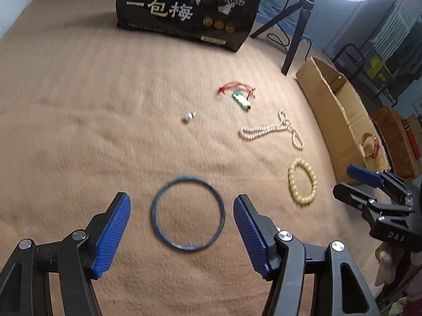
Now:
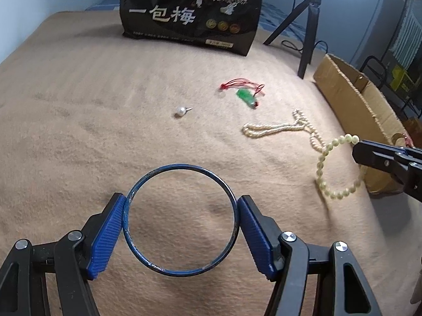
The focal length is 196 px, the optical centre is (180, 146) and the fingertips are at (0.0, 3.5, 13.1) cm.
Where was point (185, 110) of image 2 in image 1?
[192, 116]
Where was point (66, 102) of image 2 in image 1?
[76, 108]
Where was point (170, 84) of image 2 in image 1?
[174, 87]
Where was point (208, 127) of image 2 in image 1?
[212, 131]
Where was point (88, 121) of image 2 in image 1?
[104, 129]
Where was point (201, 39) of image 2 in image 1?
[196, 36]
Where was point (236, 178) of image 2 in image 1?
[236, 177]
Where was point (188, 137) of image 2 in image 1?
[197, 143]
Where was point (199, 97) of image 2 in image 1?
[201, 101]
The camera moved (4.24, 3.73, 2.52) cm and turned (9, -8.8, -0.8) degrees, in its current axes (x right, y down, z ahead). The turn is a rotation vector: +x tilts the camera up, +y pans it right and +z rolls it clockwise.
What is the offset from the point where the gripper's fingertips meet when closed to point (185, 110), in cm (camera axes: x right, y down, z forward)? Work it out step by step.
Same point in image 1: (192, 116)
Lens distortion: small
With the camera's turn undone = (192, 116) rotated by (-9, 8.8, 0.8) degrees = (223, 147)
Shift in x = 223 - 185 = 38 px
Pixels from centre = 223 - 180 = 43 px
Depth = (focal length · move right - pixels from centre · move ahead) / shift = (196 · 4.24 - 43 · 2.52) / 38 = (831.04 - 108.36) / 38 = 722.68 / 38 = 19.0 cm
Right of the camera = (x - centre x) · depth / focal length = (185 - 180) · 19.0 / 196 = 0.5 cm
Down from the camera = (y - centre y) · depth / focal length = (110 - 146) · 19.0 / 196 = -3.5 cm
Offset = (right, down, depth) - fingertips = (0.5, -3.5, 19.0) - (0.0, 3.5, 13.1) = (0.5, -7.0, 5.9) cm
Would closing now pinch that exact spot? no
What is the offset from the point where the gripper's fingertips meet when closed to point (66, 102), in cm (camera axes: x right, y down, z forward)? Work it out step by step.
Same point in image 1: (76, 108)
Lens distortion: too large to triangulate
Estimated depth ≈ 18.8 cm
Right of the camera ≈ -12.7 cm
Down from the camera ≈ -4.9 cm
Offset = (right, down, depth) - fingertips = (-12.7, -4.9, 18.8) - (0.0, 3.5, 13.1) = (-12.7, -8.4, 5.7) cm
Would closing now pinch that exact spot? no
